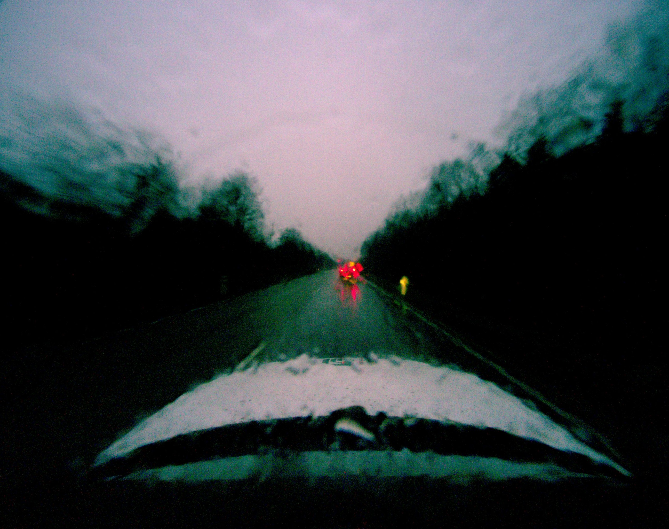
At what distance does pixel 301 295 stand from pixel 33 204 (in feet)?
33.3

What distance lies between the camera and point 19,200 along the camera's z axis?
8.24 metres

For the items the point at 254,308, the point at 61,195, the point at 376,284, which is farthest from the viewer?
the point at 376,284

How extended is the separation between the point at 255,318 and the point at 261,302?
11.9ft

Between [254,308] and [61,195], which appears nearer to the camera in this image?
[254,308]

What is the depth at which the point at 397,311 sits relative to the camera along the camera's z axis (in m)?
12.9

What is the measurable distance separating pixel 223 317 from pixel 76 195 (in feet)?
30.5

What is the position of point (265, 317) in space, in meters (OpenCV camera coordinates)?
(-2.15, 1.58, 7.36)

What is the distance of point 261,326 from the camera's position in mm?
6279

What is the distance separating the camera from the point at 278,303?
34.1 ft

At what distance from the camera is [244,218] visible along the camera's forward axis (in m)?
34.7

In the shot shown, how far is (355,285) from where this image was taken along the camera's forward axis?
22739mm

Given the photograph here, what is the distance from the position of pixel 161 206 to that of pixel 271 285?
8722 millimetres

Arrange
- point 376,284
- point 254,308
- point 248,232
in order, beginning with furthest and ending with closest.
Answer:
point 248,232 > point 376,284 > point 254,308

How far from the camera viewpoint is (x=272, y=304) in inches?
400

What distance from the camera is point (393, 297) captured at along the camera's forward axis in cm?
1138

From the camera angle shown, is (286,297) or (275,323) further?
(286,297)

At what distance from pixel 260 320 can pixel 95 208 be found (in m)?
9.77

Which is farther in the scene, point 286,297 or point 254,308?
point 286,297

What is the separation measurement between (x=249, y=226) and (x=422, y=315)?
27807 millimetres

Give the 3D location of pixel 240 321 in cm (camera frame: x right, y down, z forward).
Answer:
(-272, 159, 691)

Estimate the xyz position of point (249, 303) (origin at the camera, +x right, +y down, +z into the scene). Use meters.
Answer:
(-3.68, 1.65, 10.30)

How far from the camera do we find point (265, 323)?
22.0ft
